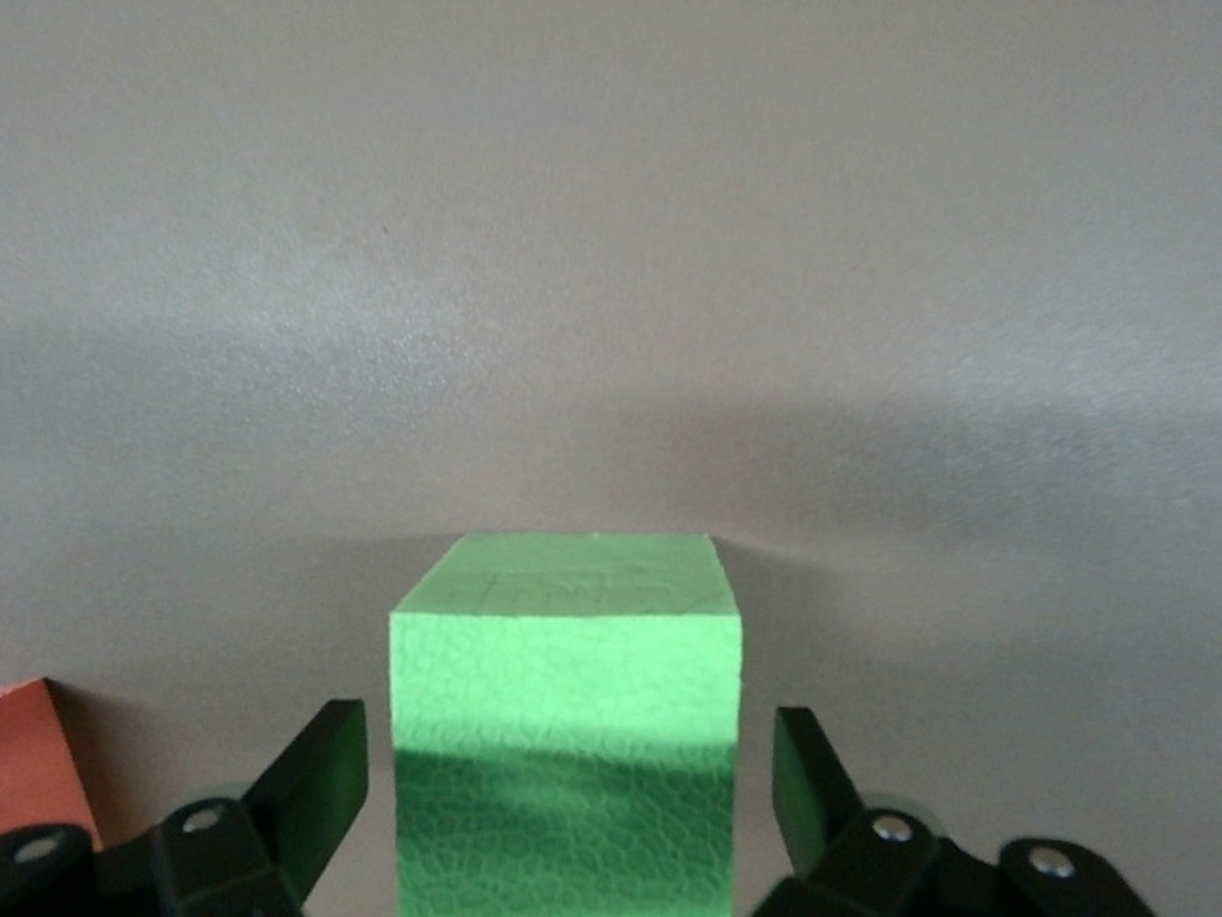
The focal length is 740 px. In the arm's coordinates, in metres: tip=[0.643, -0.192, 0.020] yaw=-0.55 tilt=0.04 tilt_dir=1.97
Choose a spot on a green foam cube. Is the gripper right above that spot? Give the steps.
Green foam cube: at (564, 734)
Spot straight below the gripper: (570, 746)
Error right in the picture ~ 0.003 m
Error up in the picture ~ 0.018 m
Picture right, in the arm's axes = (cos(yaw), sin(yaw)) = (cos(-0.55), sin(-0.55)) = (0.853, -0.523)
Picture up, in the arm's axes = (-sin(yaw), cos(yaw)) = (0.523, 0.853)
Move = error right * picture right + error up * picture up = 0.003 * (0.853, -0.523) + 0.018 * (0.523, 0.853) = (0.012, 0.014) m
Target = tip + move = (0.643, -0.192) + (0.012, 0.014) = (0.655, -0.178) m
Length of the move = sqrt(0.012**2 + 0.014**2) = 0.018 m
Lined up (within 0.02 m)? 0.018 < 0.02, so yes
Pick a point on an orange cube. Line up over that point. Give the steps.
Orange cube: at (37, 753)
Spot straight below the gripper: (570, 746)
Error right in the picture ~ -0.136 m
Error up in the picture ~ -0.010 m
Picture right, in the arm's axes = (cos(yaw), sin(yaw)) = (cos(-0.55), sin(-0.55)) = (0.853, -0.523)
Picture up, in the arm's axes = (-sin(yaw), cos(yaw)) = (0.523, 0.853)
Move = error right * picture right + error up * picture up = -0.136 * (0.853, -0.523) + (-0.010) * (0.523, 0.853) = (-0.121, 0.063) m
Target = tip + move = (0.643, -0.192) + (-0.121, 0.063) = (0.522, -0.129) m
Length of the move = sqrt((-0.121)**2 + 0.063**2) = 0.136 m
Already lined up (within 0.02 m)? 0.136 >= 0.02, so no
